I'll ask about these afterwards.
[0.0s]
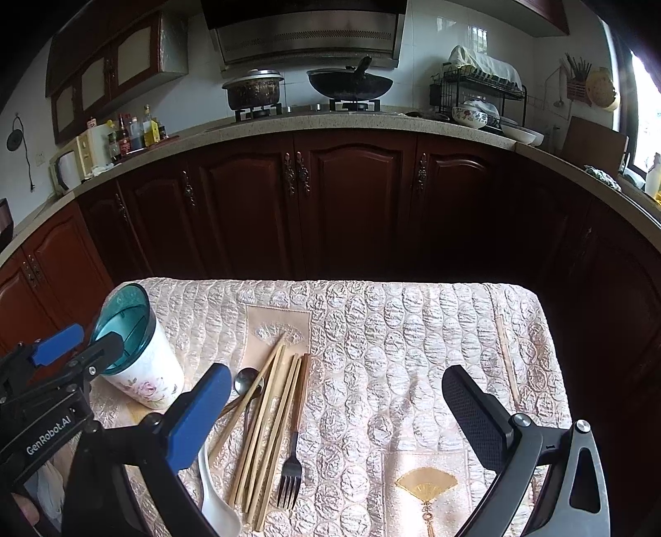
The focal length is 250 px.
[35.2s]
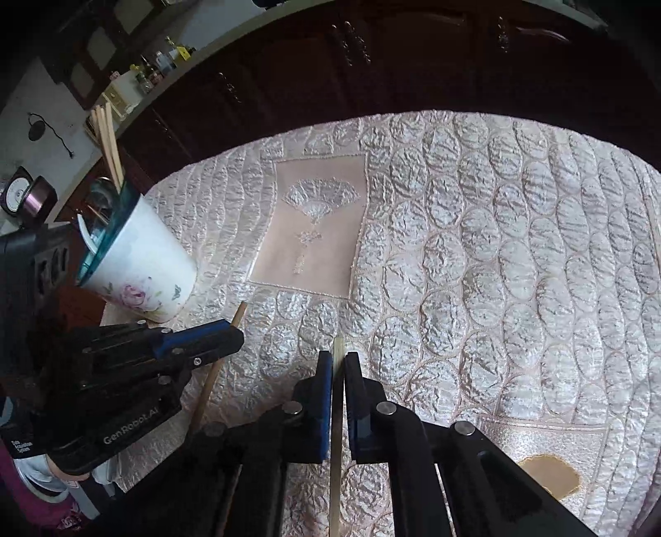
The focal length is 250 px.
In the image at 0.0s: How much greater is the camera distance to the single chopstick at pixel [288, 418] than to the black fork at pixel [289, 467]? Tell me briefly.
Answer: By about 4.5 centimetres.
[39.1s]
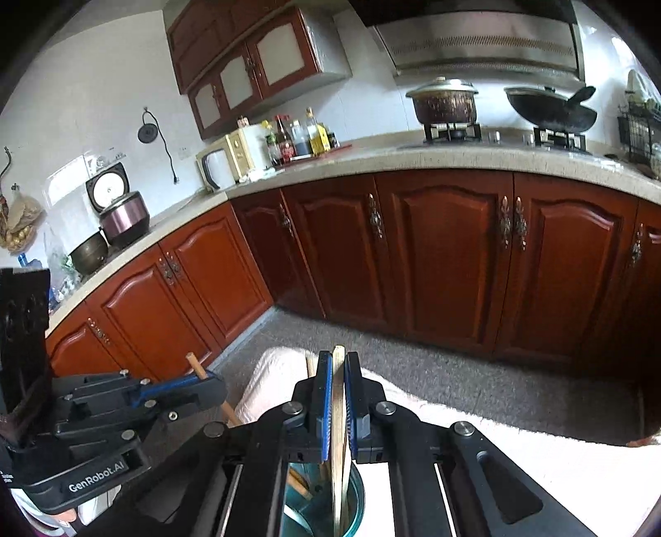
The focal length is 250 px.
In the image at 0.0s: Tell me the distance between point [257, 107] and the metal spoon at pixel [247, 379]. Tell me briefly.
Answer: Looks like 106.4 centimetres.
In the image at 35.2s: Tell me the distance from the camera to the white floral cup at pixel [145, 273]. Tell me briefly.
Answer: Depth: 18.6 centimetres.
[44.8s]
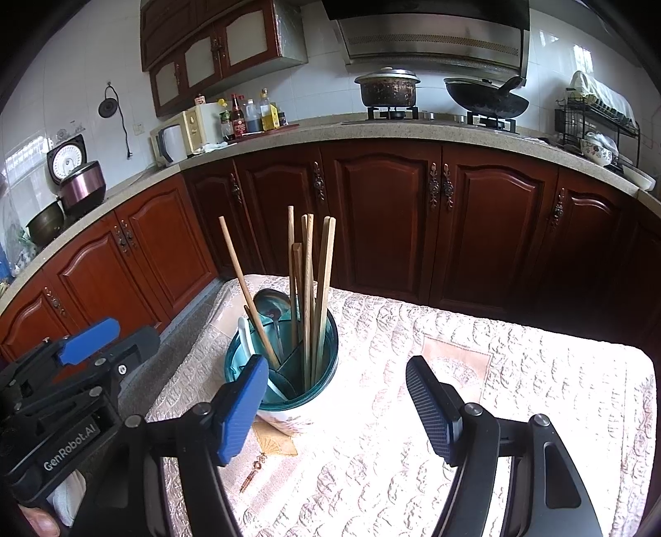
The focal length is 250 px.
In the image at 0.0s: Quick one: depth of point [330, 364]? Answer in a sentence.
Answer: That's 33.1 centimetres.
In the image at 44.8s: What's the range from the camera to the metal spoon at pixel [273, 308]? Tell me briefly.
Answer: Somewhere near 26.2 centimetres.
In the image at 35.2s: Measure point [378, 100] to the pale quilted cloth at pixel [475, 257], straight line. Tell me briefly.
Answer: Just about 69.5 centimetres.
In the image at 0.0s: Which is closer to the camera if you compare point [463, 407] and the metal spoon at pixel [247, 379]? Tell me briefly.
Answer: Point [463, 407], I think.
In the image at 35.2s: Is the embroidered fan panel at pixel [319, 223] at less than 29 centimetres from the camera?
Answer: Yes
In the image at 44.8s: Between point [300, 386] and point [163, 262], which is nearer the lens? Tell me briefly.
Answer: point [300, 386]
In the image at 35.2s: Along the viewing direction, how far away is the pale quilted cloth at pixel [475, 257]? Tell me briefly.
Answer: About 15.7 centimetres from the camera.
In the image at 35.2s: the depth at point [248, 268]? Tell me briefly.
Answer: Depth: 22.2 centimetres.
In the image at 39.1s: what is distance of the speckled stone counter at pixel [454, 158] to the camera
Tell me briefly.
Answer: Estimated at 50.6 centimetres.
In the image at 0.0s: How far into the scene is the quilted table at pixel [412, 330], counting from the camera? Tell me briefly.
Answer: Roughly 34.0 centimetres.
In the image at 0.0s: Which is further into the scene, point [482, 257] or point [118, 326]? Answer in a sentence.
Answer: Point [482, 257] is the more distant one.
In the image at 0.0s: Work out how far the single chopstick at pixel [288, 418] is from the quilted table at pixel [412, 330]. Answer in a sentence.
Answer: That's roughly 20.3 centimetres.
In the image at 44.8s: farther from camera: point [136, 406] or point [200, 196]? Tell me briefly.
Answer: Farther: point [200, 196]
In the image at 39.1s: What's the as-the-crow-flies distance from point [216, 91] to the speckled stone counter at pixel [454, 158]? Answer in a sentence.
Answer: It comes to 143.8 centimetres.
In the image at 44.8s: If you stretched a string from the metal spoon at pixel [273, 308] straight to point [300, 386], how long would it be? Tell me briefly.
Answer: 10.1 centimetres
